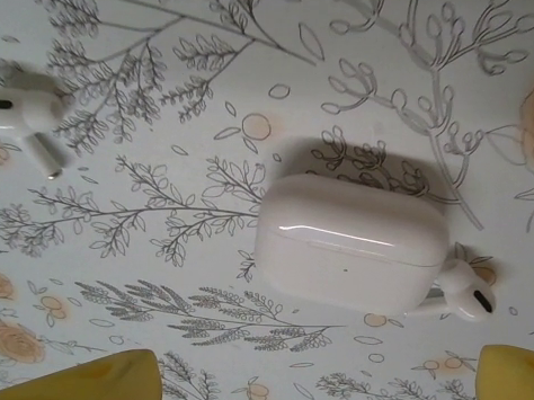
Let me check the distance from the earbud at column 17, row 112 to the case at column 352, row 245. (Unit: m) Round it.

0.11

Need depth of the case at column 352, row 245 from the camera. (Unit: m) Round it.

0.13

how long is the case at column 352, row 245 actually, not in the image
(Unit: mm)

58

